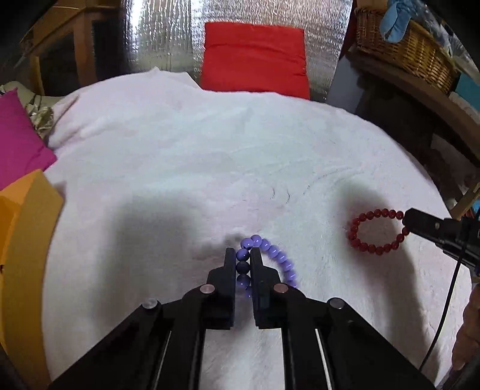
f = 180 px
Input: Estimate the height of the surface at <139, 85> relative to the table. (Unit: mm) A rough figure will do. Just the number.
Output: 55
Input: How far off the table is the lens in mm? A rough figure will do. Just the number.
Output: 145
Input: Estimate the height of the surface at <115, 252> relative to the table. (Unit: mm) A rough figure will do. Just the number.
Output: 0
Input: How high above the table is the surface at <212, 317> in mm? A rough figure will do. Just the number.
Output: 62
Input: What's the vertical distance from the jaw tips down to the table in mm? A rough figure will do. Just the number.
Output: 21
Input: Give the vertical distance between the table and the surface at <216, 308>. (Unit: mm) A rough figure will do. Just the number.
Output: 60
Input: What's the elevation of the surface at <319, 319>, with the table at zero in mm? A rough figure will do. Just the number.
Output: 66
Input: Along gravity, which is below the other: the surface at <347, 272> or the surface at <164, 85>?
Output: surface at <347, 272>
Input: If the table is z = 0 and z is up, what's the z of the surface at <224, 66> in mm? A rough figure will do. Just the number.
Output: 52
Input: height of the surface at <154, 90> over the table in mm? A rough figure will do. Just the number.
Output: 36
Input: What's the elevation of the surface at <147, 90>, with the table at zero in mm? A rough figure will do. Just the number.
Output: 40
